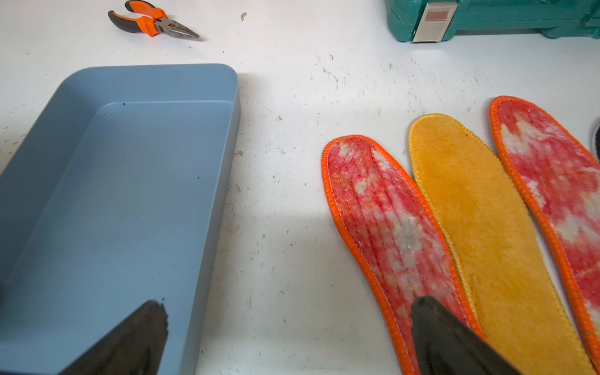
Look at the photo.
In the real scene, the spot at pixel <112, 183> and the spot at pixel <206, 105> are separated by 4.8 inches, point to point.
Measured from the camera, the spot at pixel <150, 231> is 8.4 inches away.
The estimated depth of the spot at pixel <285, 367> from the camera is 6.9 inches.
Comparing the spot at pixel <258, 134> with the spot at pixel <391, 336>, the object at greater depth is the spot at pixel <258, 134>.
